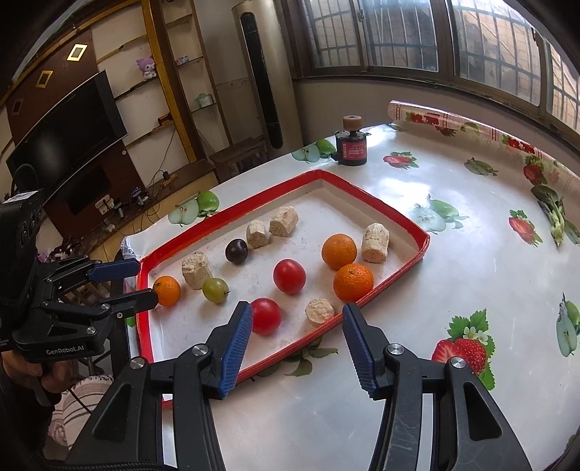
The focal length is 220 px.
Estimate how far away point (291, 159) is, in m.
0.402
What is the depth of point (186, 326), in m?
0.202
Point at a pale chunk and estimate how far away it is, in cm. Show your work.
Location: (319, 311)
Endpoints: (307, 318), (329, 303)
Size in pixels = sqrt((329 - 307)^2 + (318 - 303)^2) = 27 px
Real size ≈ 2.2 cm
Distance from the camera = focal length * real size / size in pixels = 220 * 2.2 / 27 = 17.9 cm
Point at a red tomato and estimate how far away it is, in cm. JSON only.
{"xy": [265, 316], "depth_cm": 17.2}
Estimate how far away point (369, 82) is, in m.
1.165
